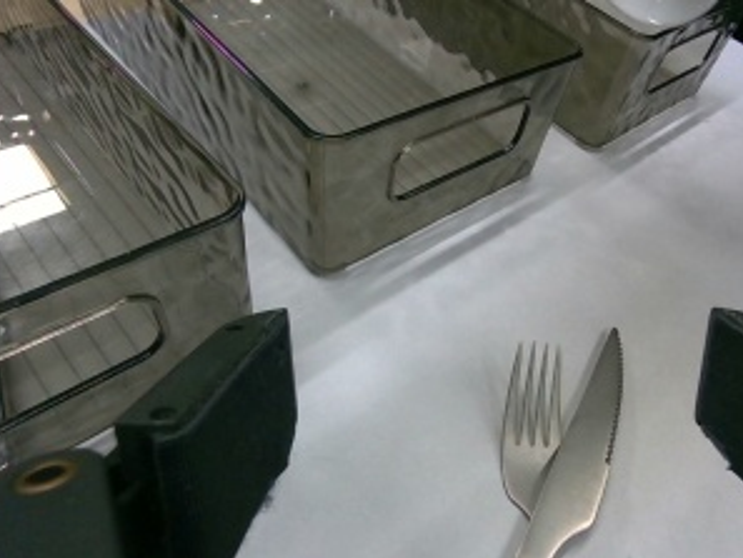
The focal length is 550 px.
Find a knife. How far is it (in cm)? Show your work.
Location: (574, 484)
Edges: (554, 463), (603, 484)
Apparent size = sqrt((603 - 554)**2 + (484 - 463)**2) = 53 px
Physical size ~ 1.9 cm
Depth = focal length * physical size / apparent size = 550 * 1.9 / 53 = 19.7 cm
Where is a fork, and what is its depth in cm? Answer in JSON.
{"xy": [534, 406], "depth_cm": 22.6}
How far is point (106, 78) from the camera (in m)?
0.199
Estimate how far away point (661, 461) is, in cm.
22.1
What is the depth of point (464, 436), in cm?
21.1
